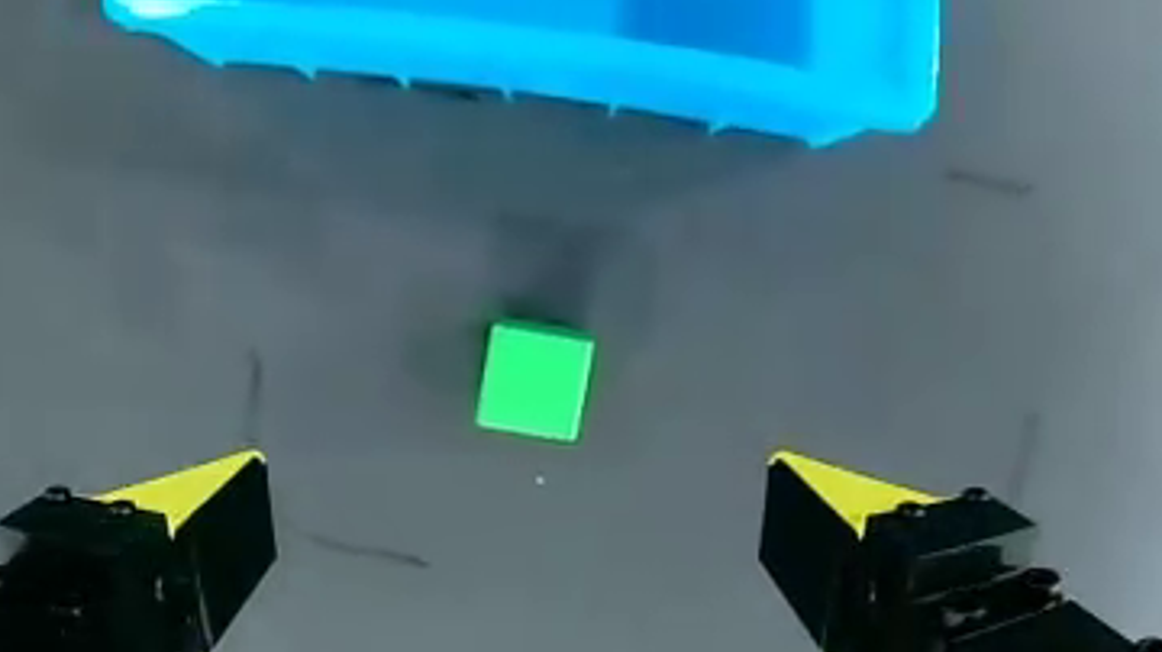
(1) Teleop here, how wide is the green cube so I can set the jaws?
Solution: about 0.029 m
